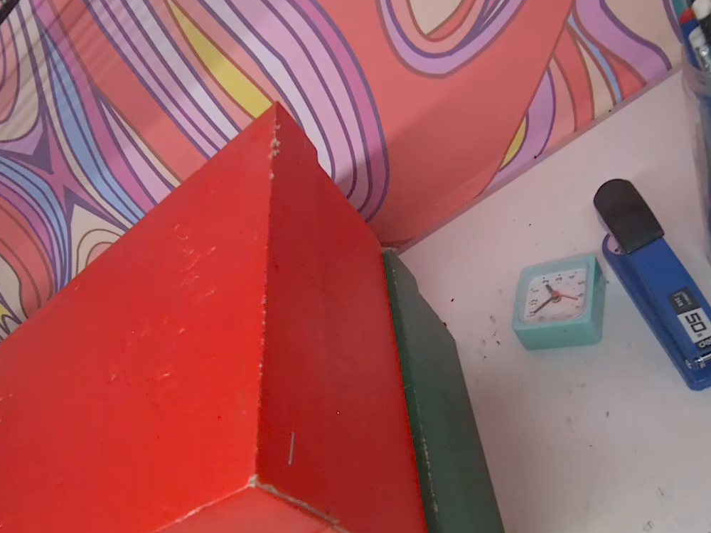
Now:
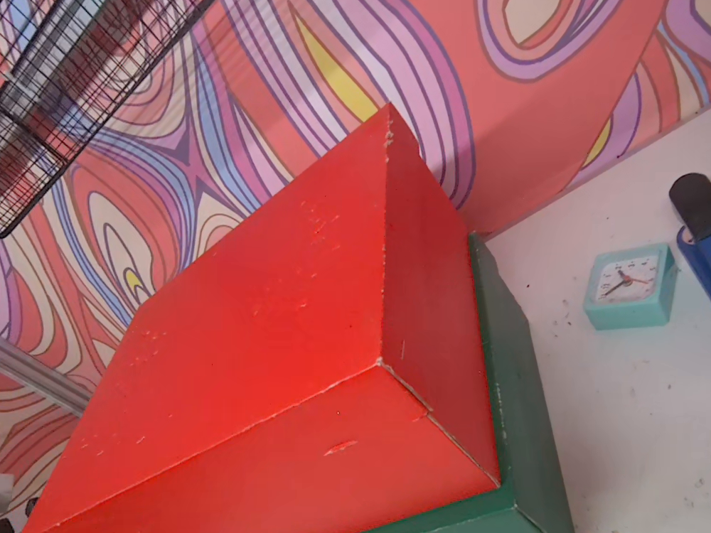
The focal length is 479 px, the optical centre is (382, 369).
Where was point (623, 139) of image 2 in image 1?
[540, 139]
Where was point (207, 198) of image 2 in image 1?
[80, 212]
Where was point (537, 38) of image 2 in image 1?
[445, 28]
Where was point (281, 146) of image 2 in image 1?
[165, 150]
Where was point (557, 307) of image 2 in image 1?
[484, 324]
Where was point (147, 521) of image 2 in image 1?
out of view
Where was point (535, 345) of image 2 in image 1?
[464, 367]
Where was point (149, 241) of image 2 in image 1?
[14, 264]
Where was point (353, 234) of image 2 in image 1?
[230, 276]
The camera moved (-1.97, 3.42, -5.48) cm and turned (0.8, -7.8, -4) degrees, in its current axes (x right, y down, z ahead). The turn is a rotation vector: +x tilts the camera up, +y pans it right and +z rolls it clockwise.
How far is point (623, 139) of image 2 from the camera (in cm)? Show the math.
Same point in image 1: (540, 139)
Lens distortion: small, but non-square pixels can throw off triangulation
Depth ≈ 54.9 cm
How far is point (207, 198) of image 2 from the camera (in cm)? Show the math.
Same point in image 1: (80, 212)
Lens distortion: small, but non-square pixels can throw off triangulation
Depth ≈ 63.7 cm
